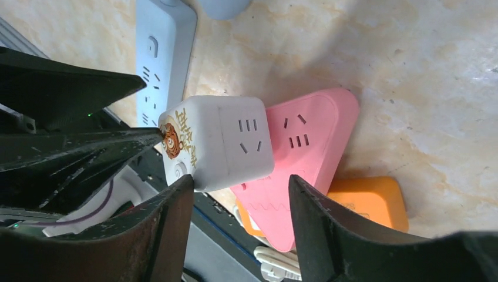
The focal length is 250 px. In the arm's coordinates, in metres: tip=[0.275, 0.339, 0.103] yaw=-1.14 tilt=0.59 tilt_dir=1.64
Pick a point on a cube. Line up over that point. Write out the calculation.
Cube: at (218, 141)
Where the gripper would land: (251, 167)
Error right in the picture ≈ -0.018 m
Error up in the picture ≈ 0.018 m
Picture right, in the arm's axes = (cos(yaw), sin(yaw)) = (cos(-1.14), sin(-1.14)) = (0.418, -0.909)
Picture up, in the arm's axes = (-sin(yaw), cos(yaw)) = (0.909, 0.418)
Move = error right * picture right + error up * picture up = -0.018 * (0.418, -0.909) + 0.018 * (0.909, 0.418) = (0.009, 0.024) m
Goal = tip + move = (0.275, 0.339) + (0.009, 0.024) = (0.284, 0.363) m
Distance to move = sqrt(0.009^2 + 0.024^2) = 0.026 m
Already lined up (within 0.02 m)? 0.026 >= 0.02, so no
